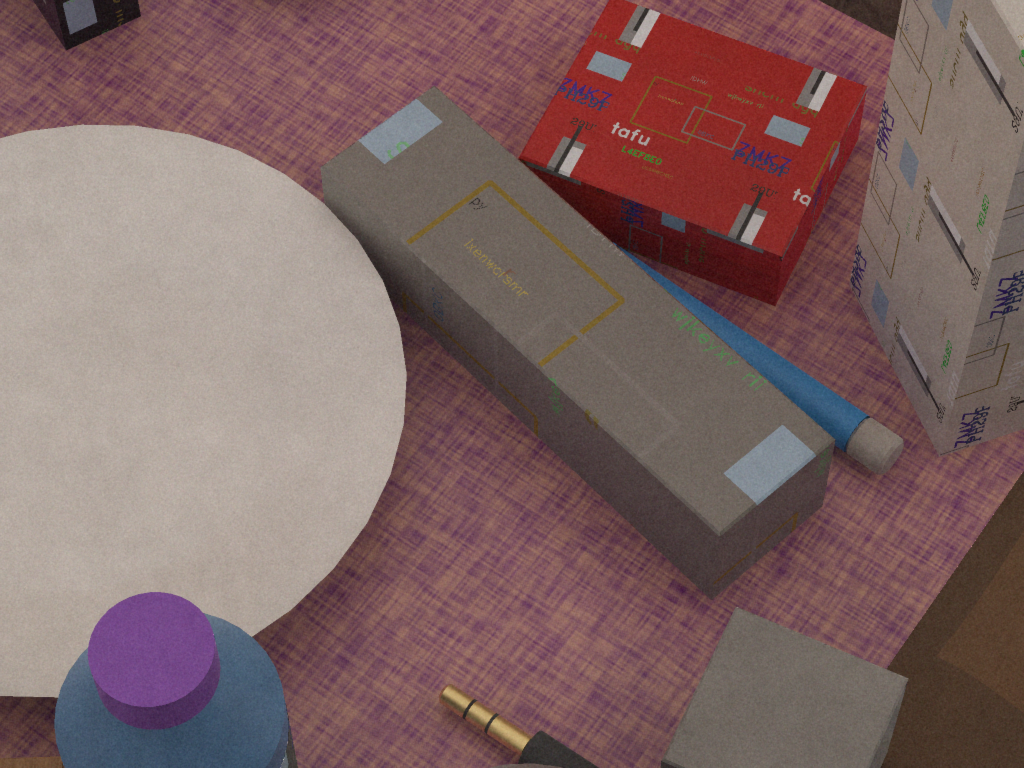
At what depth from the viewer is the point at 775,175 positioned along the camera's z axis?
2.633 feet

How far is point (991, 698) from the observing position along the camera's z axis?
2.438ft

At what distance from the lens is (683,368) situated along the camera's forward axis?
2.470 feet

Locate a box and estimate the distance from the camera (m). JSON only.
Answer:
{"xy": [696, 147], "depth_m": 0.808}

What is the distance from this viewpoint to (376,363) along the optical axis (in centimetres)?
77.8

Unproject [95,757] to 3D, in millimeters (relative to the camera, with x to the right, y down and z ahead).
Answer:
(-101, 90, 634)

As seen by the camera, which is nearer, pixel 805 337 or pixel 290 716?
pixel 290 716

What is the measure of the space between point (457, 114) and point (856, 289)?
0.134 metres

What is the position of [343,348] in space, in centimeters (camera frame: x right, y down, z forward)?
(-5.1, -1.1, 78.7)

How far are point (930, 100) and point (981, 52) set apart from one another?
45 millimetres

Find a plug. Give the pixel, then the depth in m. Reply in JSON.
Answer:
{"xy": [511, 733], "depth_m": 0.728}

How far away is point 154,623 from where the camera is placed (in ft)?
2.042

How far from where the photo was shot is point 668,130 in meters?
0.812

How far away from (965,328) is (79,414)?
0.867 ft

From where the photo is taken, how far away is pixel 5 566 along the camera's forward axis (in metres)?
0.762

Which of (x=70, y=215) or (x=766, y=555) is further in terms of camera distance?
(x=70, y=215)

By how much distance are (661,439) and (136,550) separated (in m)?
0.157

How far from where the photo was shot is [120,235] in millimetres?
817

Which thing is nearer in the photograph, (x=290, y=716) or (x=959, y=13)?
(x=959, y=13)
